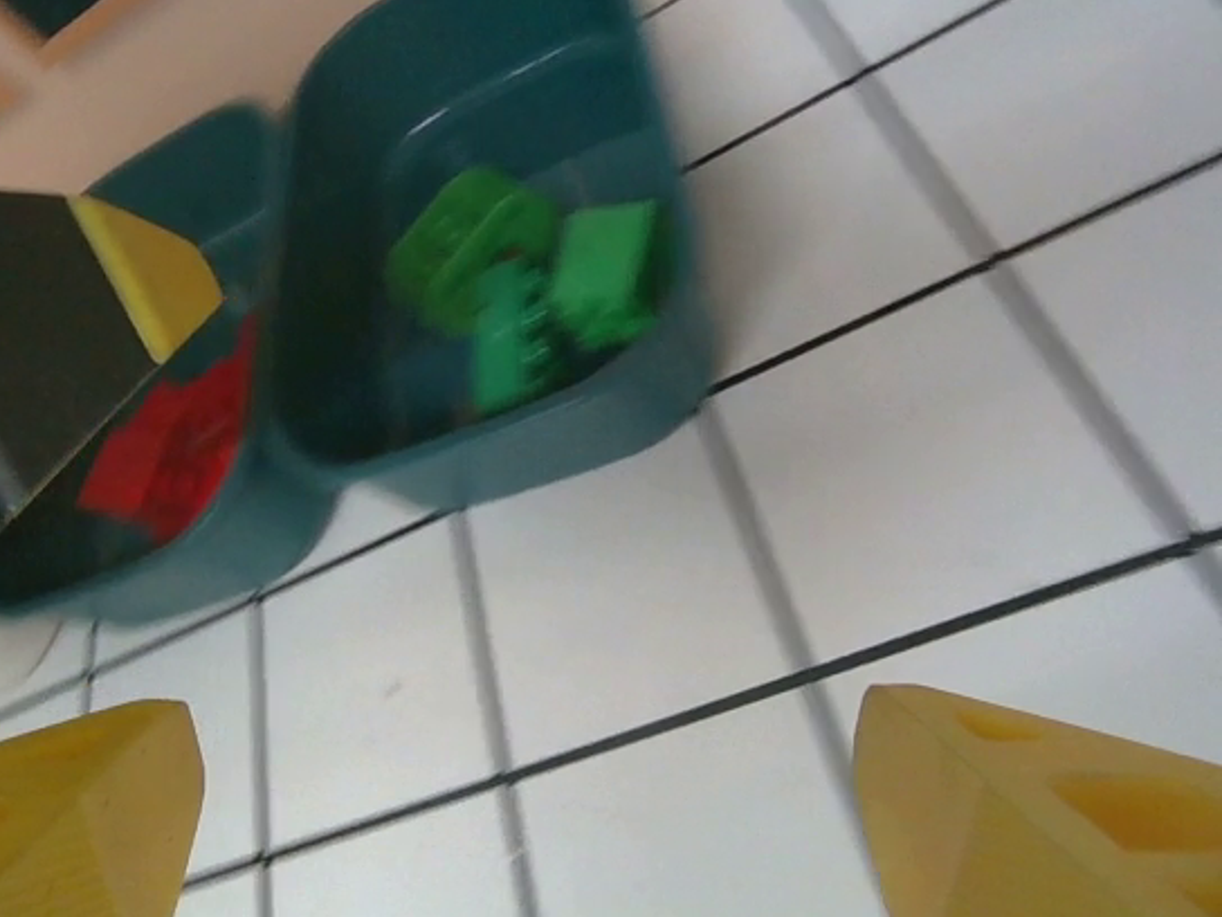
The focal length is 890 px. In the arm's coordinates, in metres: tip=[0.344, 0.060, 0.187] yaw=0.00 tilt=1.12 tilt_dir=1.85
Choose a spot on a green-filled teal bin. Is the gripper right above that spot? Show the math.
Green-filled teal bin: pixel (506, 61)
Where the gripper would land: (865, 883)
Gap right in the picture ≈ -0.080 m
Gap up in the picture ≈ 0.347 m
Picture right, in the arm's axes = (cos(yaw), sin(yaw)) = (cos(0.00), sin(0.00)) = (1.000, 0.000)
Picture up, in the arm's axes = (-sin(yaw), cos(yaw)) = (0.000, 1.000)
Move = gap right × picture right + gap up × picture up = -0.080 × (1.000, 0.000) + 0.347 × (0.000, 1.000) = (-0.080, 0.347) m
New position = tip + move = (0.344, 0.060) + (-0.080, 0.347) = (0.264, 0.407) m
Length of the move = √((-0.080)² + 0.347²) = 0.356 m
Lined up (within 0.02 m)? 0.356 ≥ 0.02, so no
